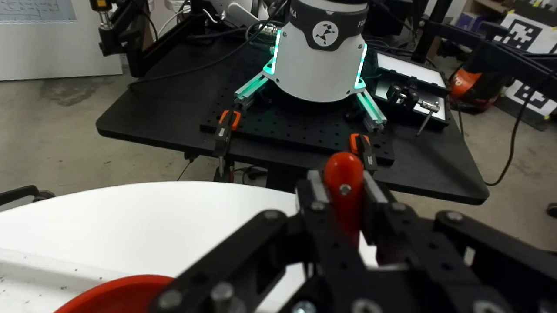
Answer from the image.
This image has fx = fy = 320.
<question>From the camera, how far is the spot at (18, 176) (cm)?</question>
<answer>The spot at (18, 176) sits about 129.5 cm away.</answer>
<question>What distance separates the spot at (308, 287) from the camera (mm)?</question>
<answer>The spot at (308, 287) sits about 90 mm away.</answer>
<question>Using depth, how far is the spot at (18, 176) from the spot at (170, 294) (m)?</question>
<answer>1.588 m or so.</answer>
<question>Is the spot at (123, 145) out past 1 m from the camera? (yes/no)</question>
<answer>yes</answer>
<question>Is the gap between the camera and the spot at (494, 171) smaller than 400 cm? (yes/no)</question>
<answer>yes</answer>
